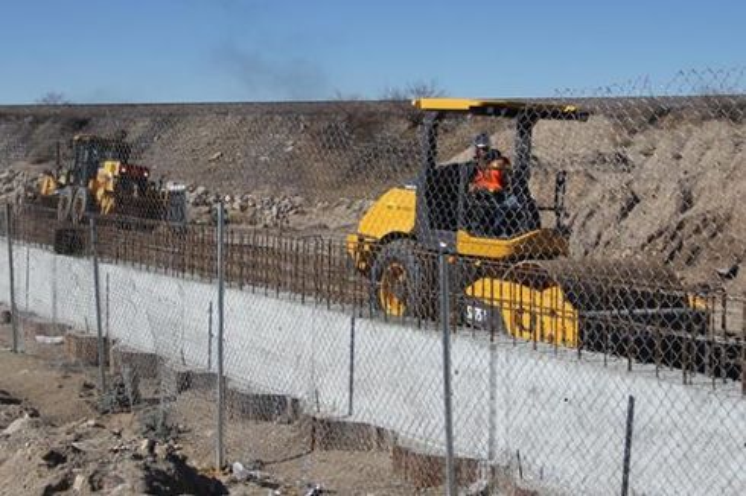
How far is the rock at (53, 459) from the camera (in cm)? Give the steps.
Endpoints: (40, 458), (67, 458)
Actual size ≈ 17.9 cm
Size in the image = 67 - 40 = 27 px
Focal length ≈ 1200 px
Depth = focal length × actual size / size in the image = 1200 × 17.9 / 27 = 795.6 cm
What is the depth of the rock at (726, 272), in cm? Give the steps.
Endpoints: (716, 273), (739, 266)
Actual size ≈ 36.2 cm
Size in the image = √((739 - 716)² + (273 - 266)²) = 24 px
Depth = focal length × actual size / size in the image = 1200 × 36.2 / 24 = 1810.0 cm
